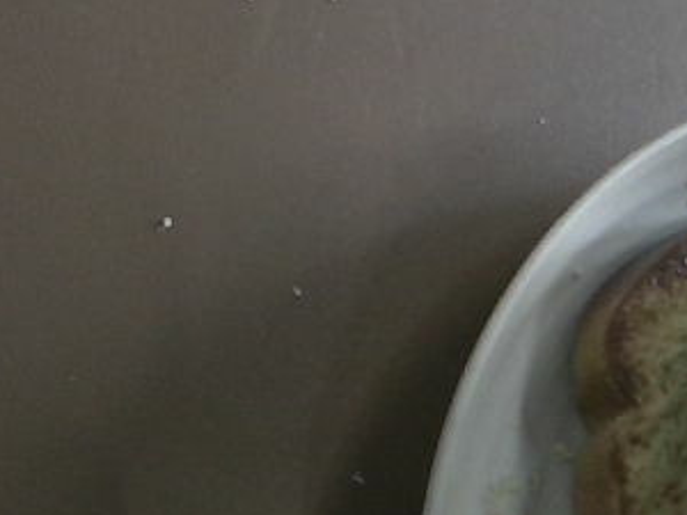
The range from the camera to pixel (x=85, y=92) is 19.3 cm.
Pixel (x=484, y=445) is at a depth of 19.0 cm.
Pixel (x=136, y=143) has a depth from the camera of 19.5 cm.
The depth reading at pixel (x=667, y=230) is 21.3 cm.
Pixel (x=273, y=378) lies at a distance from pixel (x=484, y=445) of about 4.0 cm.
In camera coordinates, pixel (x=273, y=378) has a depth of 19.8 cm.
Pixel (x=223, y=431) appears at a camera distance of 19.4 cm.
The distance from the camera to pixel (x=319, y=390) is 20.0 cm.
